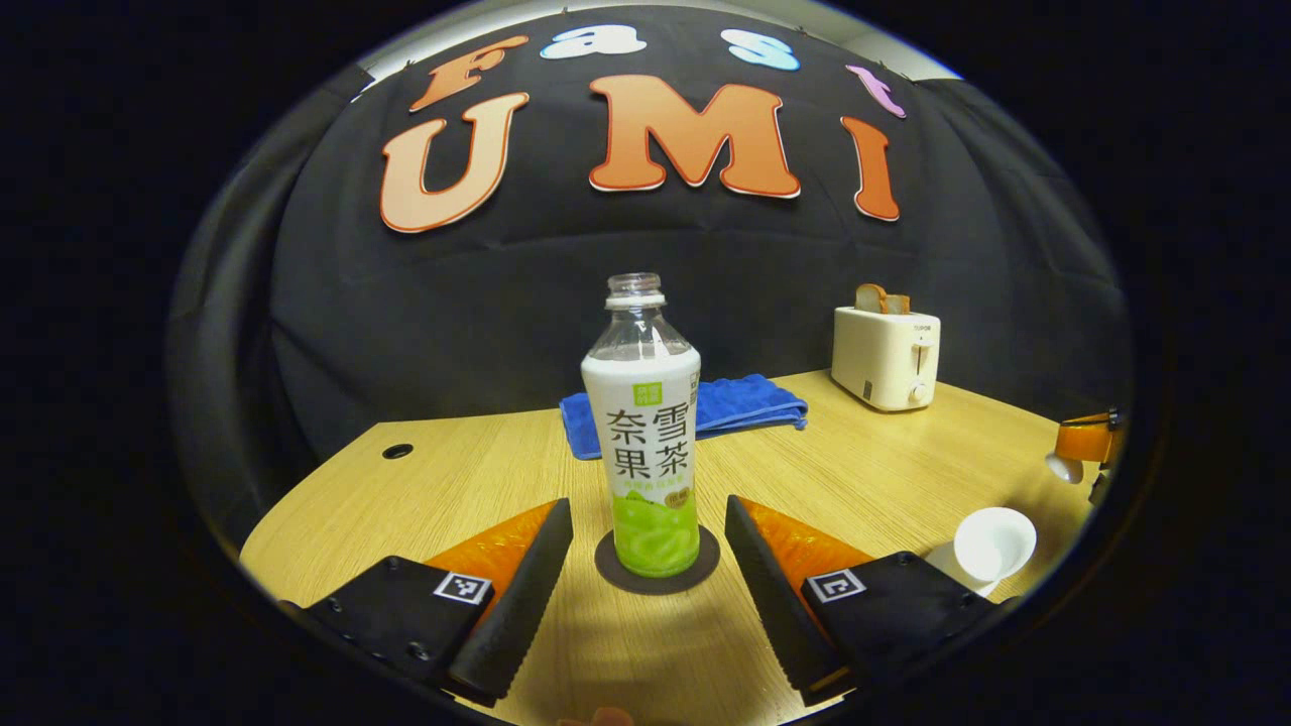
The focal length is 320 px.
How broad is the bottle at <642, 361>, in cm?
That'd be about 4.9 centimetres.
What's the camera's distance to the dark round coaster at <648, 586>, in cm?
19.1 centimetres from the camera.
